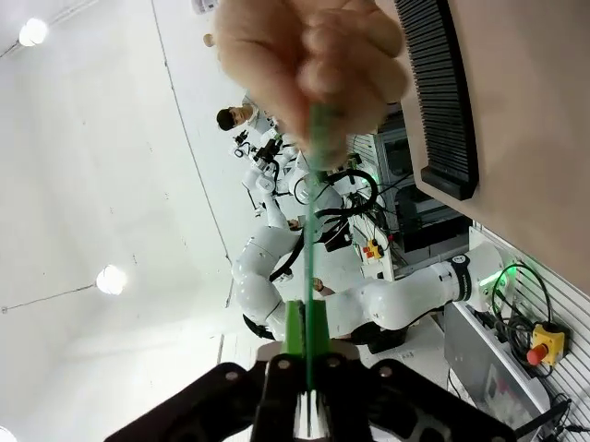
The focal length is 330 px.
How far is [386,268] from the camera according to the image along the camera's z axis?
81.38 inches

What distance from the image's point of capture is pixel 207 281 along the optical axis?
5.838m

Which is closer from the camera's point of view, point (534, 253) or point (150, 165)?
point (534, 253)

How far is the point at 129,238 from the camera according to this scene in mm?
5337

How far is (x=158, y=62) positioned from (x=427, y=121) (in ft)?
16.524

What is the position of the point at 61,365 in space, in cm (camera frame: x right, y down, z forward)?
(-375.9, 229.7, 403.4)

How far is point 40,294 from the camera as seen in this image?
4.364 metres

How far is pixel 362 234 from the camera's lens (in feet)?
8.333

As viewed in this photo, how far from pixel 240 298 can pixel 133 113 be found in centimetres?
492.4

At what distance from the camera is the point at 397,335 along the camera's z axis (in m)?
3.209

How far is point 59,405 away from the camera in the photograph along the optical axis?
3154 mm

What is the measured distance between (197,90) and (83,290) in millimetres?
4256

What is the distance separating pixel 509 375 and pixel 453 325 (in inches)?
13.69

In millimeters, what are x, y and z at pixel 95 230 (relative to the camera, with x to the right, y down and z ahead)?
(-3509, 144, 5133)

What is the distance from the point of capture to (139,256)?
17.969 ft

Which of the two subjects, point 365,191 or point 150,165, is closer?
point 365,191

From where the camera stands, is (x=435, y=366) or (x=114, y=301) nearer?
(x=435, y=366)
